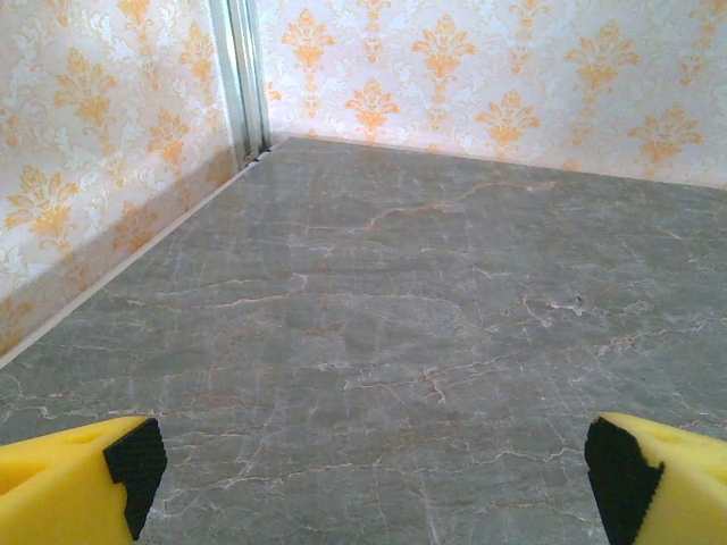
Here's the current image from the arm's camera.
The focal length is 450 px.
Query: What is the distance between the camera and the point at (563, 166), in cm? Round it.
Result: About 45 cm.
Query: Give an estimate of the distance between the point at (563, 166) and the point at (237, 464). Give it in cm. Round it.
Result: About 42 cm.
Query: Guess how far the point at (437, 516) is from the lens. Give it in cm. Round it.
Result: About 18 cm.
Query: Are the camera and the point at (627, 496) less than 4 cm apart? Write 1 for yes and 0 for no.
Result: 0
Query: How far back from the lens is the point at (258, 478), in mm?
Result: About 191 mm.
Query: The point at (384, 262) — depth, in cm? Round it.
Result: About 32 cm.
